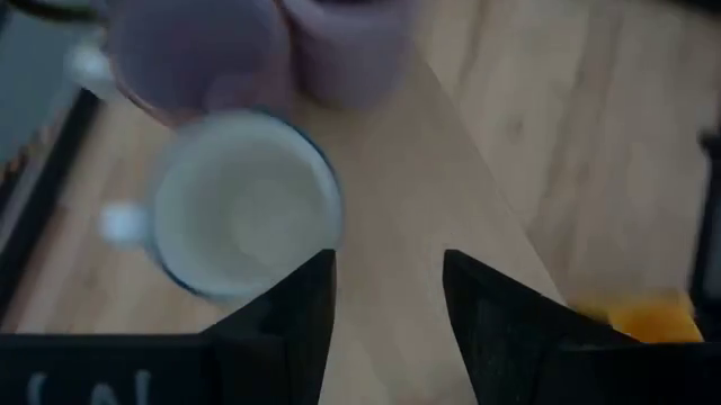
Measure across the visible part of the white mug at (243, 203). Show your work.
Real size ≈ 8.3 cm
Endpoints: (172, 278), (307, 138)
Apparent size = √((307 - 172)² + (278 - 138)²) = 194 px
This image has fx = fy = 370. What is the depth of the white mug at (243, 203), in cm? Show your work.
Distance = focal length × real size / apparent size = 370 × 8.3 / 194 = 15.8 cm
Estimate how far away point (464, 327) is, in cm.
9.0
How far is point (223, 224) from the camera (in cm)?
15.8
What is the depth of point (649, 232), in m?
0.44
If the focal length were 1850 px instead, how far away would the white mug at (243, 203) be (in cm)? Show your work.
Distance = focal length × real size / apparent size = 1850 × 8.3 / 194 = 79.1 cm
